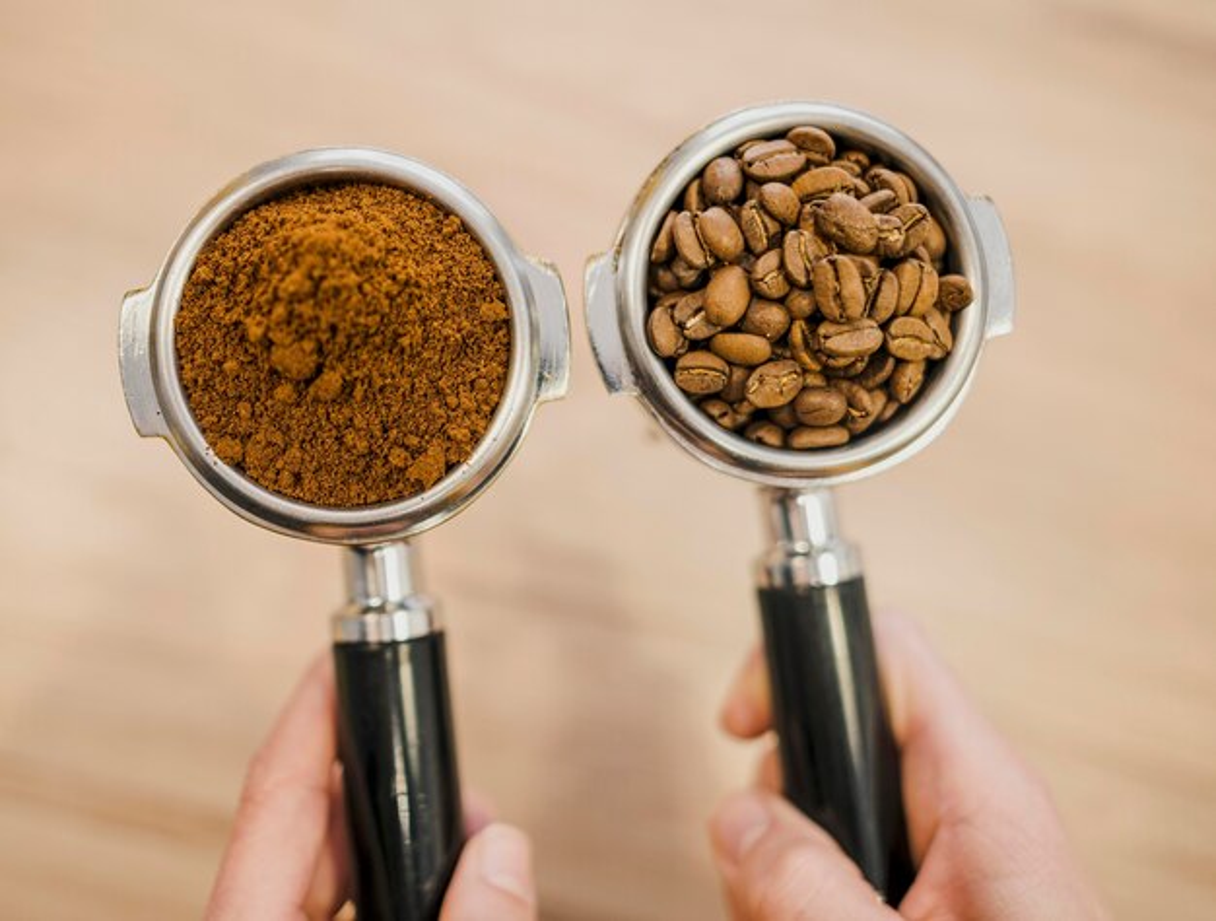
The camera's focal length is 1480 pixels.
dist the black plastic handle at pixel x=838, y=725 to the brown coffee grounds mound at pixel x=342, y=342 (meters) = 0.129
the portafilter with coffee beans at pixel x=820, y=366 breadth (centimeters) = 7.2
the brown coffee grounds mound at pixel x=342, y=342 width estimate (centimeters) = 5.7
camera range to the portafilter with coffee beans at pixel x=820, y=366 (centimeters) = 26.1
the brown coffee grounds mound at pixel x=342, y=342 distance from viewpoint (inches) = 9.7
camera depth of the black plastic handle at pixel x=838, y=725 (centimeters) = 30.1
